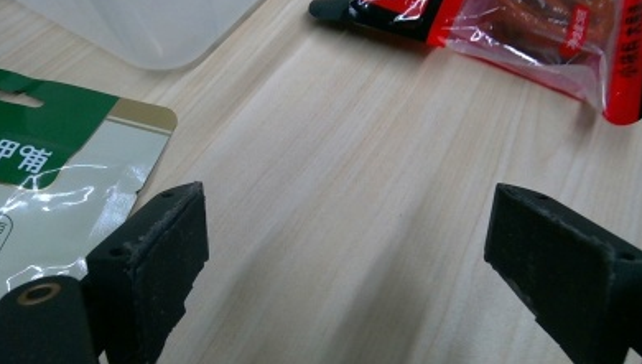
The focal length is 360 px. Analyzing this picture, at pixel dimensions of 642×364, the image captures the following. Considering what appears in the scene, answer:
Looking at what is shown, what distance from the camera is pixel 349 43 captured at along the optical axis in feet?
0.57

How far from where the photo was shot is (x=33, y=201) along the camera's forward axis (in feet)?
0.41

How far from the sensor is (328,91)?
160 millimetres

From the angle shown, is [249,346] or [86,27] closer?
[249,346]

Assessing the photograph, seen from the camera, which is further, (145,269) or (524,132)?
(524,132)

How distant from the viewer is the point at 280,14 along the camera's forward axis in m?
0.18

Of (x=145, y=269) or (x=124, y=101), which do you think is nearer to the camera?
(x=145, y=269)

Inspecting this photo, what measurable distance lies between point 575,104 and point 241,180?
0.16m

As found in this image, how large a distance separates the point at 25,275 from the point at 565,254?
0.498 ft

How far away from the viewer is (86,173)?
132 millimetres

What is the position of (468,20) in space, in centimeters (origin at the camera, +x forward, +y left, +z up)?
(16.7, -6.9, 7.6)

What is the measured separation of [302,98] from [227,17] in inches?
2.13

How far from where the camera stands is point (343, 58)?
16.9 cm

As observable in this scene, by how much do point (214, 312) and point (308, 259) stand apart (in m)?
0.04

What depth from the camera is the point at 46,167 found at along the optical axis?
0.422 ft

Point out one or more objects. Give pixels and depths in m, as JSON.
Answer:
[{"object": "green packet", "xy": [41, 172], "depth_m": 0.127}]

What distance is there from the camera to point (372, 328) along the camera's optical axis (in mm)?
117

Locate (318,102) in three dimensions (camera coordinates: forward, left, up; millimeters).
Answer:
(157, 1, 35)
